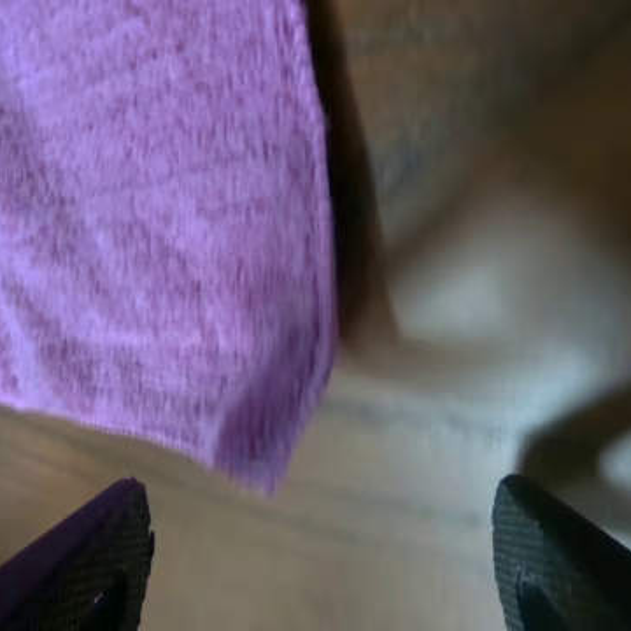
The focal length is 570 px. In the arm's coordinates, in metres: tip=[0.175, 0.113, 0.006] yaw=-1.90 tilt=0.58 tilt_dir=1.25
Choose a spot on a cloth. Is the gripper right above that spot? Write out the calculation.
Cloth: at (48, 155)
Where the gripper would land: (366, 462)
Error right in the image ≈ -0.085 m
Error up in the image ≈ 0.049 m
Image right, in the arm's axes = (cos(yaw), sin(yaw)) = (cos(-1.90), sin(-1.90)) = (-0.323, -0.946)
Image up, in the arm's axes = (-sin(yaw), cos(yaw)) = (0.946, -0.323)
Move = error right × image right + error up × image up = -0.085 × (-0.323, -0.946) + 0.049 × (0.946, -0.323) = (0.074, 0.065) m
New position = tip + move = (0.175, 0.113) + (0.074, 0.065) = (0.249, 0.178) m
Distance to move = √(0.074² + 0.065²) = 0.098 m
Lined up (within 0.02 m)? 0.098 ≥ 0.02, so no
